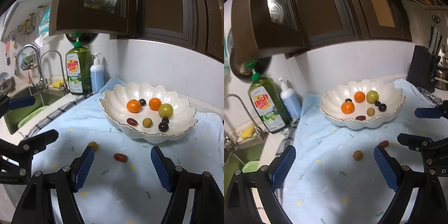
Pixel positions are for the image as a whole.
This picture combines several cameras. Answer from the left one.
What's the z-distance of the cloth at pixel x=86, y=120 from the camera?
0.312 meters
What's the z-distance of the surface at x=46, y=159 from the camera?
0.198 meters
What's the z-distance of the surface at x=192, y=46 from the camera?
0.317 meters
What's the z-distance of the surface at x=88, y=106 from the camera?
0.386 meters
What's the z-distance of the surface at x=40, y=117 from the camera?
0.343 meters
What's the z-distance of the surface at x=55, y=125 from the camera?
0.296 meters
